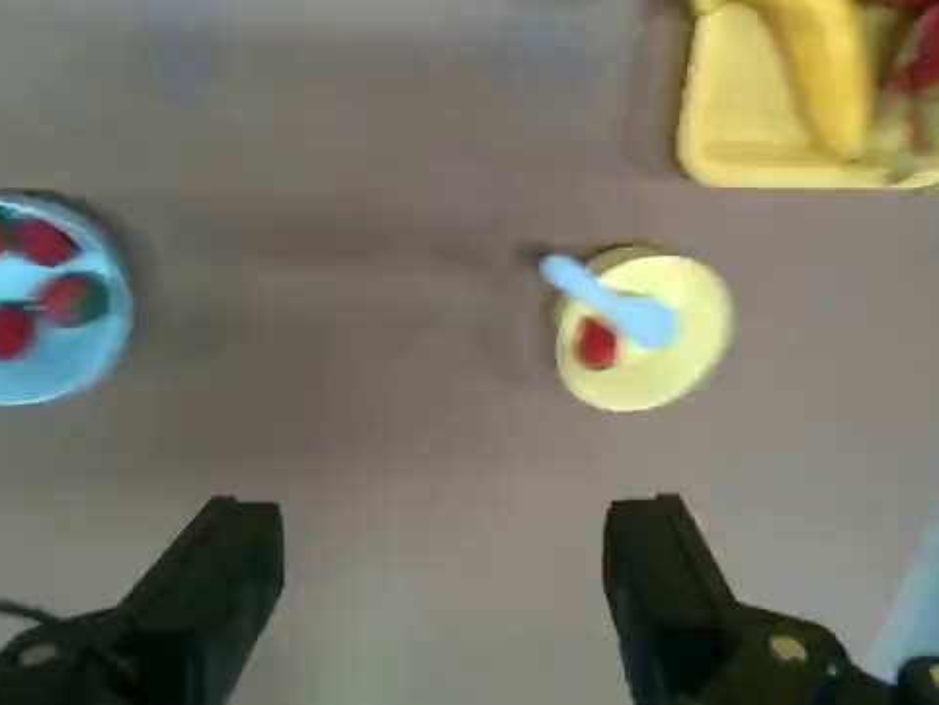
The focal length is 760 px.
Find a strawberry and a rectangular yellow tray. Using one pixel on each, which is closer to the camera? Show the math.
Strawberry: pixel (4, 332), depth ≈ 40.6 cm
Rectangular yellow tray: pixel (740, 133), depth ≈ 51.6 cm
Comparison: 40.6 < 51.6
Answer: strawberry
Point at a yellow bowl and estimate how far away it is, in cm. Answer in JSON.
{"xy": [645, 377], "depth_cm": 53.8}
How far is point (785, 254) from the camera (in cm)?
57.1
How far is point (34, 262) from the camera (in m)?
0.400
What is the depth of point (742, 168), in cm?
49.7
